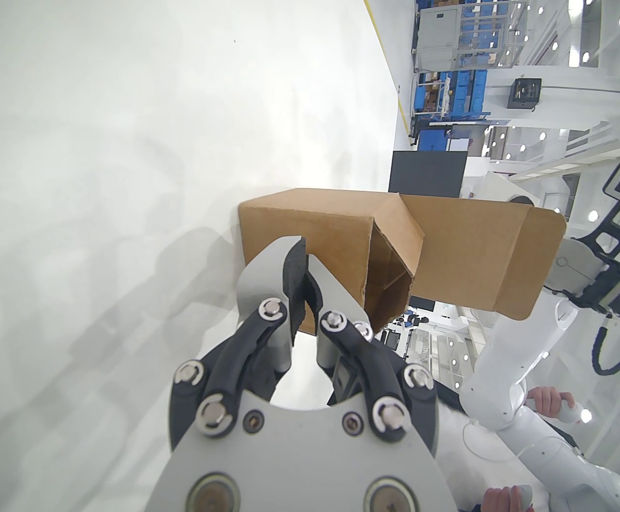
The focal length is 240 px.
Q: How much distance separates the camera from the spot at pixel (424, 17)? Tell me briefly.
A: Seen from the camera, the spot at pixel (424, 17) lies at a depth of 441.7 cm.
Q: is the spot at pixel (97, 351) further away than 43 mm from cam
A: Yes.
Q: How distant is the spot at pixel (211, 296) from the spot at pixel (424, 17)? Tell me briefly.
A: The spot at pixel (424, 17) and the spot at pixel (211, 296) are 685.8 cm apart.
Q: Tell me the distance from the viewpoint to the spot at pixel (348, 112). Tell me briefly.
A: The distance between the lens and the spot at pixel (348, 112) is 28.2 cm.
